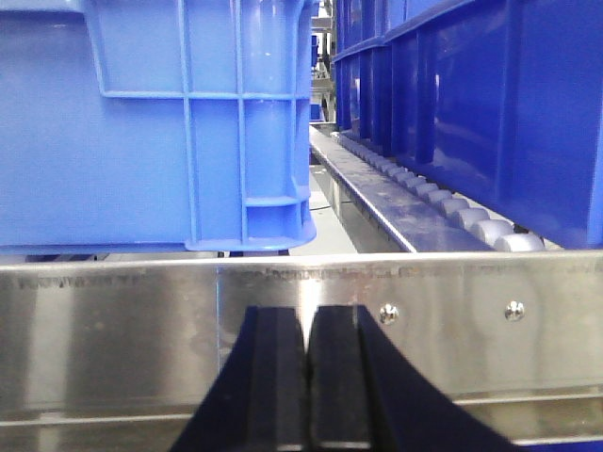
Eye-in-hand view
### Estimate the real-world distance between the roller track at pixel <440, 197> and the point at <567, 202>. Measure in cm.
16.1 centimetres

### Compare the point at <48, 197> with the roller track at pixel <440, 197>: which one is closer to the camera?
the point at <48, 197>

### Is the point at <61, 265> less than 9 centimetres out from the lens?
no

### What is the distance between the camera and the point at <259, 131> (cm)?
23.6 centimetres

